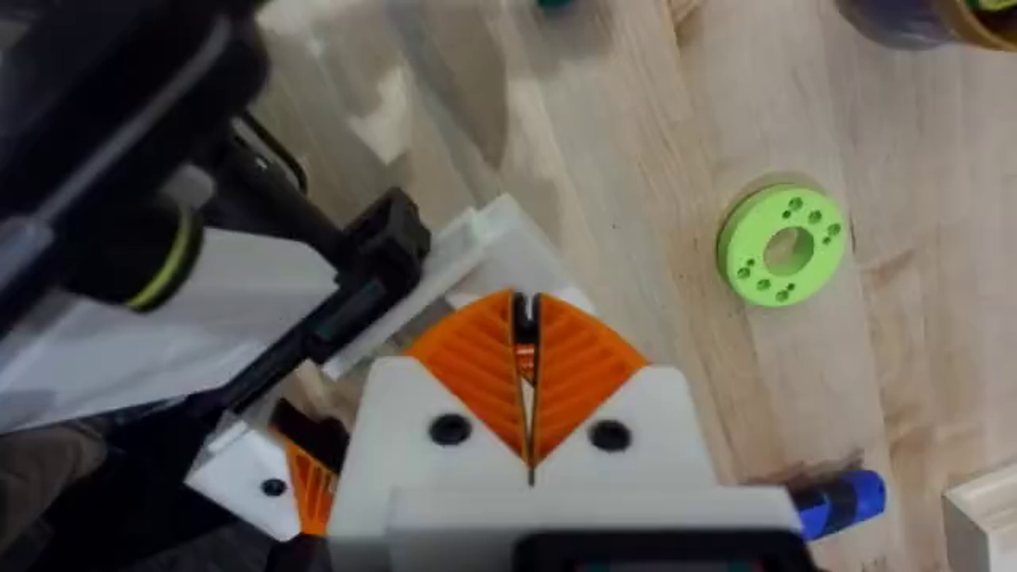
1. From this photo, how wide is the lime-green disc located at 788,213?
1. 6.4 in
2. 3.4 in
2. 3.4 in
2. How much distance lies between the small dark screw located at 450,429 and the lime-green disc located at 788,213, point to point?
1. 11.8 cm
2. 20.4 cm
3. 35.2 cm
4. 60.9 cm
3. 35.2 cm
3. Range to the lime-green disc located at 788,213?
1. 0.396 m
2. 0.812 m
1. 0.396 m
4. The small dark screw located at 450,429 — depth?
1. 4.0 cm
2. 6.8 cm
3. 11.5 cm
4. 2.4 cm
3. 11.5 cm
